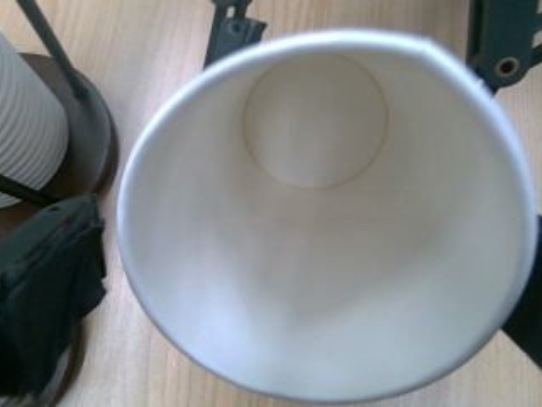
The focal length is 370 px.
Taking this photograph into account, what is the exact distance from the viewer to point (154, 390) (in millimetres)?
176

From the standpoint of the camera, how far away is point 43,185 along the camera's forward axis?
0.583ft

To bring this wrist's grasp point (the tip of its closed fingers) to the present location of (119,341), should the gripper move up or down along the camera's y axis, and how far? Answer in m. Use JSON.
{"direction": "down", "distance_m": 0.064}

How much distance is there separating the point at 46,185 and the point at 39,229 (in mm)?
137

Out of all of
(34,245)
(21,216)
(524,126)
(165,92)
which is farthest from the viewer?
(524,126)

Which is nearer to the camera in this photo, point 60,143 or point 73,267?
point 73,267

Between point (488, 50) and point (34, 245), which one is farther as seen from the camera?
point (488, 50)

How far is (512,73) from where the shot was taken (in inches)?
3.97

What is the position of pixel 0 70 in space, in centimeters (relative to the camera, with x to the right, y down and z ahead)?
(-10.3, -5.1, 12.9)

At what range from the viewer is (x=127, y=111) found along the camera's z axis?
208 mm

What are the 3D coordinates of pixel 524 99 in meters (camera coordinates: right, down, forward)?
(0.157, -0.065, 0.243)

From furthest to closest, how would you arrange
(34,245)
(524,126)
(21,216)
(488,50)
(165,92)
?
(524,126) > (165,92) > (21,216) > (488,50) > (34,245)

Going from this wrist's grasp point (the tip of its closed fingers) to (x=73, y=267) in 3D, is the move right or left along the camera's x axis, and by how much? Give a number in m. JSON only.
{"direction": "left", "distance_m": 0.039}

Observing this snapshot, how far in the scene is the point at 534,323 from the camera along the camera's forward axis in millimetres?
72

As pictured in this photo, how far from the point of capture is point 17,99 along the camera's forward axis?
0.14m

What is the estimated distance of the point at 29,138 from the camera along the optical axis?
15.4 centimetres

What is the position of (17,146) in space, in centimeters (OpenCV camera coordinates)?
(-11.0, -2.5, 14.9)

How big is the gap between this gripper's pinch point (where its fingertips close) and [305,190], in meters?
0.02

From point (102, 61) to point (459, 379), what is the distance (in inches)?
10.47

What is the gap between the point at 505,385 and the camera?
0.20m

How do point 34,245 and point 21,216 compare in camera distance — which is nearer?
point 34,245

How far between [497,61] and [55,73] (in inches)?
8.18

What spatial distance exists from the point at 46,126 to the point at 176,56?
0.09m

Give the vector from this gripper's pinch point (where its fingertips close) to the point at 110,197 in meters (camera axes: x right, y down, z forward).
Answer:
(-0.089, -0.010, 0.082)

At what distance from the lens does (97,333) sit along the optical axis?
178 millimetres

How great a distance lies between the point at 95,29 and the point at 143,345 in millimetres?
190

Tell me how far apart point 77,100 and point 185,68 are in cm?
6.6
